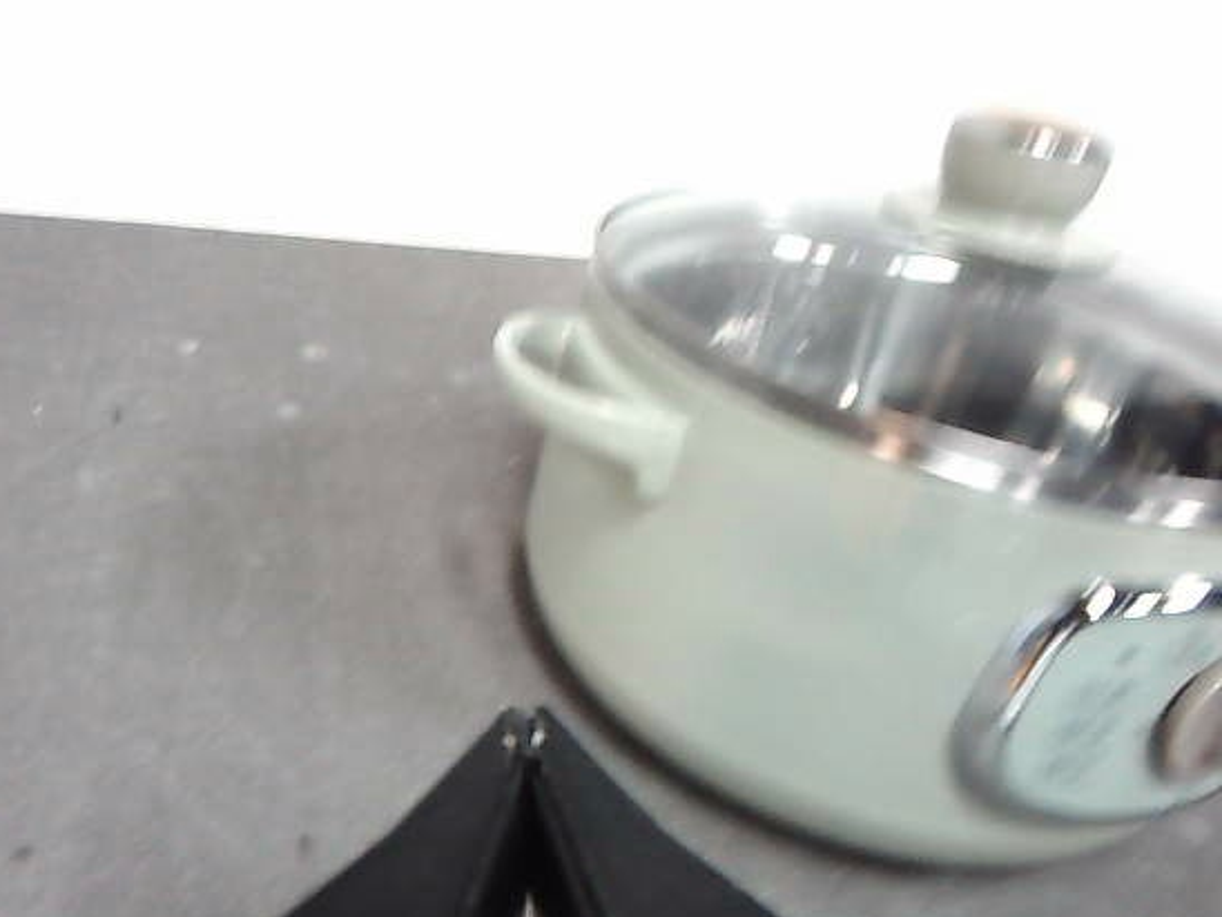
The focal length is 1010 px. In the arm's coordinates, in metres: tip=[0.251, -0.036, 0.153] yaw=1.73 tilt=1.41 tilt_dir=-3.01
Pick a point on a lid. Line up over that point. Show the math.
Lid: pixel (1111, 384)
Where the gripper would land: below the image
Offset right in the image ≈ 0.226 m
Offset up in the image ≈ 0.260 m
Image right, in the arm's axes = (cos(yaw), sin(yaw)) = (cos(1.73), sin(1.73)) = (-0.159, 0.987)
Image up, in the arm's axes = (-sin(yaw), cos(yaw)) = (-0.987, -0.159)
Move = offset right · image right + offset up · image up = 0.226 · (-0.159, 0.987) + 0.260 · (-0.987, -0.159) = (-0.293, 0.182) m
Target = tip + move = (0.251, -0.036) + (-0.293, 0.182) = (-0.042, 0.146) m
Length of the move = √((-0.293)² + 0.182²) = 0.345 m
Lined up to begin with (within 0.02 m)? 0.345 ≥ 0.02, so no
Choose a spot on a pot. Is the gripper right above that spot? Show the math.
Pot: pixel (873, 541)
Where the gripper would land: below the image
Offset right in the image ≈ 0.087 m
Offset up in the image ≈ 0.110 m
Image right, in the arm's axes = (cos(yaw), sin(yaw)) = (cos(1.73), sin(1.73)) = (-0.159, 0.987)
Image up, in the arm's axes = (-sin(yaw), cos(yaw)) = (-0.987, -0.159)
Move = offset right · image right + offset up · image up = 0.087 · (-0.159, 0.987) + 0.110 · (-0.987, -0.159) = (-0.122, 0.068) m
Target = tip + move = (0.251, -0.036) + (-0.122, 0.068) = (0.129, 0.032) m
Length of the move = √((-0.122)² + 0.068²) = 0.140 m
Lined up (within 0.02 m)? 0.140 ≥ 0.02, so no
